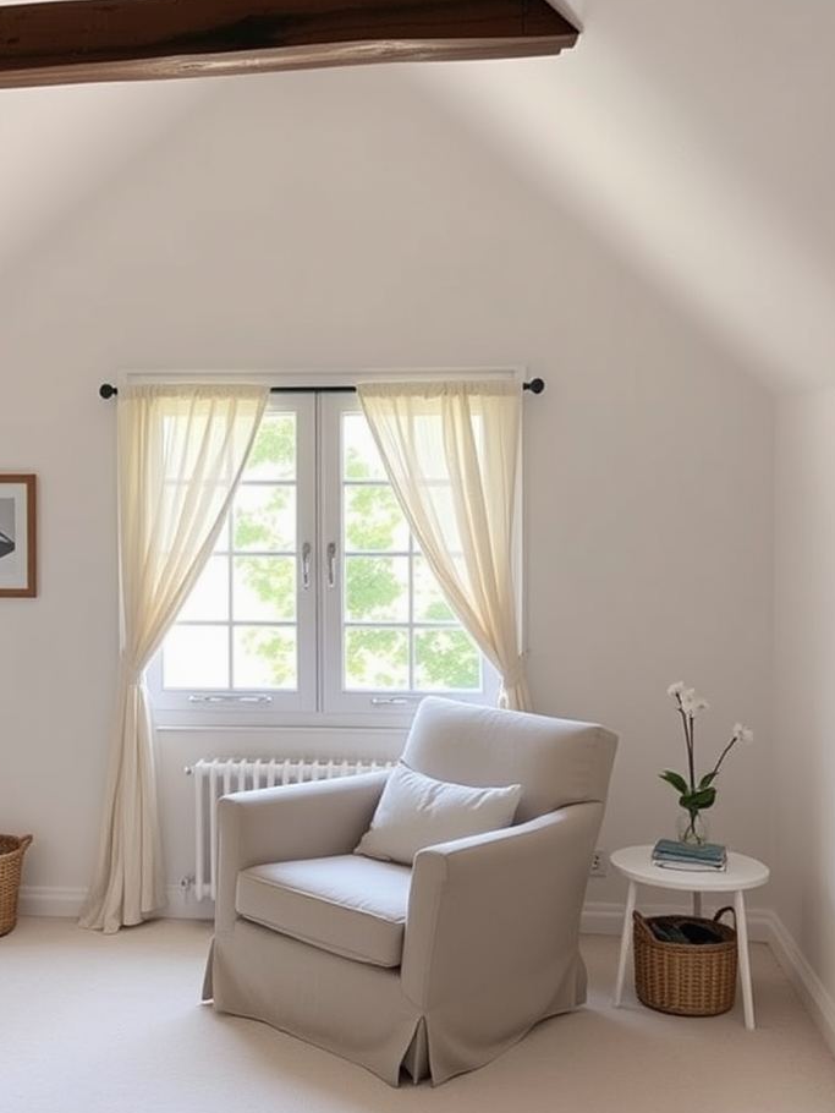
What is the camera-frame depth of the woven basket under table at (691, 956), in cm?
389.3
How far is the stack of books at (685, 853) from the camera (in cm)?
397.9
